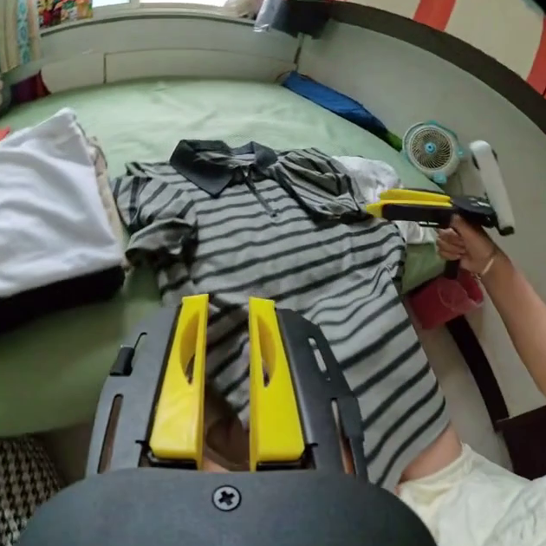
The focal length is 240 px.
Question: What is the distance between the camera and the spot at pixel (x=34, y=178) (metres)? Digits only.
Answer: 0.226

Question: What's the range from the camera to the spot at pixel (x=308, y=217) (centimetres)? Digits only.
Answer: 50.0

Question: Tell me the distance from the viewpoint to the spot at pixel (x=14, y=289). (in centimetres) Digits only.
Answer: 16.9

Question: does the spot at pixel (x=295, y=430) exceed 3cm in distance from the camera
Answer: yes

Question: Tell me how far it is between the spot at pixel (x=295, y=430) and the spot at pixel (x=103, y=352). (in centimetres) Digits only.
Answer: 29.4

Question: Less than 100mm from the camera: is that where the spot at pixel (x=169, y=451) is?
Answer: yes

